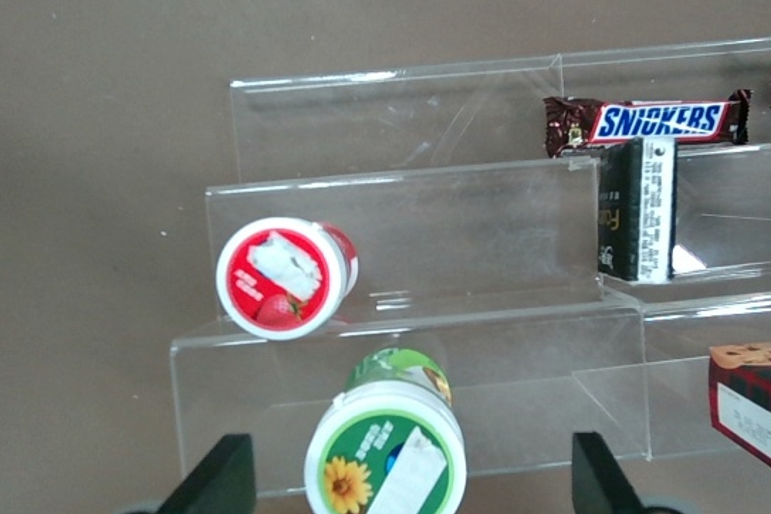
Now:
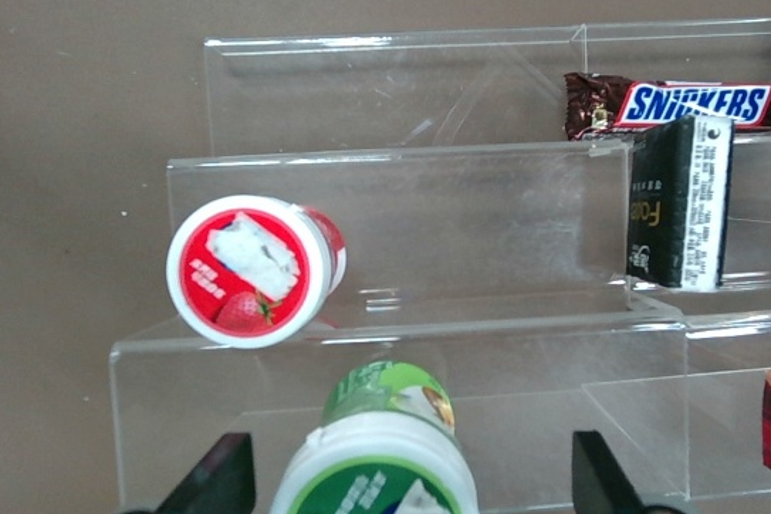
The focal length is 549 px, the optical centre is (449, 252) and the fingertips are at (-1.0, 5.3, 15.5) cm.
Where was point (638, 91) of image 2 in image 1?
[607, 111]
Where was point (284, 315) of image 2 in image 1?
[310, 312]
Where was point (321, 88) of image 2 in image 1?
[332, 119]
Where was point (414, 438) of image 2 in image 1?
[414, 398]
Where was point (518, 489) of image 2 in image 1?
[507, 452]
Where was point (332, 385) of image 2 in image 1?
[350, 369]
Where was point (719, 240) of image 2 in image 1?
[668, 240]
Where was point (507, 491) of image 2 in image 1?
[497, 454]
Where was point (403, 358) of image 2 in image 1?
[408, 345]
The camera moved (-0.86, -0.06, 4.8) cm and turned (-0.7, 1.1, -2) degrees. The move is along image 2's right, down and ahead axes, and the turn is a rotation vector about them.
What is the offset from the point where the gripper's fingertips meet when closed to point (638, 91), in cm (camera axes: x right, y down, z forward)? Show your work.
Match in image 1: (607, 111)
Lens distortion: small
Without the rotation = (607, 111) rotated by (0.7, -1.1, 2) degrees = (601, 110)
Disparity in x = 601 − 638 = -37 px
Pixels from centre = 601 − 449 = 152 px
Depth = (focal length × move right − pixels from centre × move ahead) ÷ disparity = (549 × (-0.86) − 152 × 4.8) ÷ (-37) = (-472.14 − 729.6) ÷ (-37) = -1201.74 ÷ (-37) = 32.5 cm
Right of the camera = (x − centre x) × depth ÷ focal length = (638 − 449) × 32.5 ÷ 549 = 11.2 cm
Down from the camera = (y − centre y) × depth ÷ focal length = (91 − 252) × 32.5 ÷ 549 = -9.5 cm
From the fingertips = (right, down, depth) − fingertips = (11.2, -9.5, 32.5) − (-1.0, 5.3, 15.5) = (12.2, -14.8, 17.0) cm
Between the fingers? no
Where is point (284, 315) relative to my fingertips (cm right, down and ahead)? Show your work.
Match in image 1: (310, 312)
Lens distortion: small, but the shift is too small to rely on once the turn is undone
Depth ≈ 19.3 cm
Right of the camera = (x − centre x) × depth ÷ focal length = (284 − 449) × 19.3 ÷ 549 = -5.8 cm
Down from the camera = (y − centre y) × depth ÷ focal length = (315 − 252) × 19.3 ÷ 549 = 2.2 cm
From the fingertips = (right, down, depth) − fingertips = (-5.8, 2.2, 19.3) − (-1.0, 5.3, 15.5) = (-4.8, -3.1, 3.8) cm
Between the fingers? no
